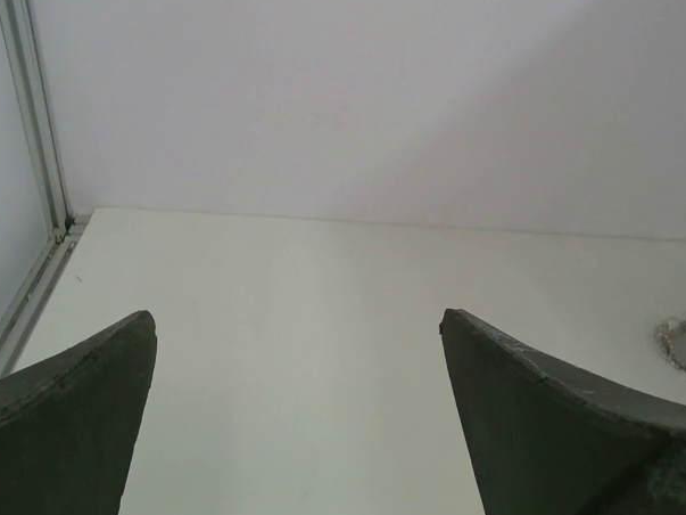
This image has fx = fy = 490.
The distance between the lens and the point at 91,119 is 67.0 centimeters.
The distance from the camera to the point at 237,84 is 67.4 centimeters.
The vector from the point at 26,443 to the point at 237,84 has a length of 66.4 centimeters.
